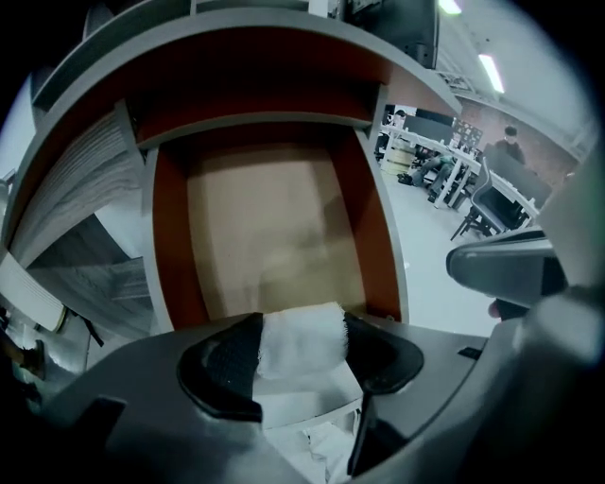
1. What is the distance between the camera and the desk drawer located at (275,218), in meters?
0.143 m.
2. From this vantage point, how far off is pixel (390,161), in meters?
1.967 m.
3. How far away from the viewer does pixel (211,302) sit, in meters?
0.121 m.
